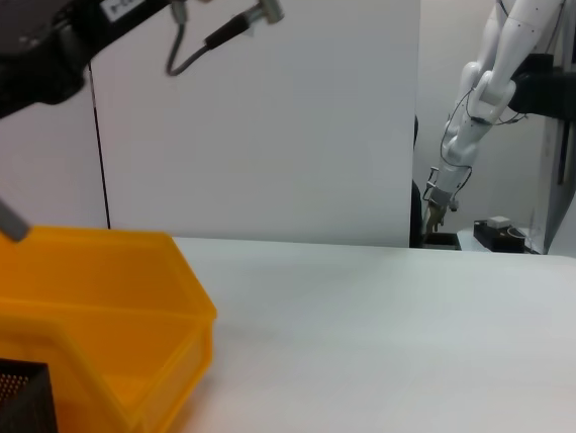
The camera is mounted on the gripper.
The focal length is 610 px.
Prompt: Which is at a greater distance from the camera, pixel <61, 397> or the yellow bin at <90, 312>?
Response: the yellow bin at <90, 312>

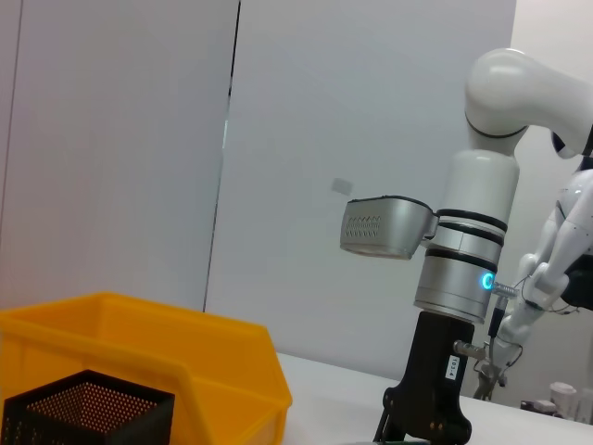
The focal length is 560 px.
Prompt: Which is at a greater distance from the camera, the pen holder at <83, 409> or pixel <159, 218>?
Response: pixel <159, 218>

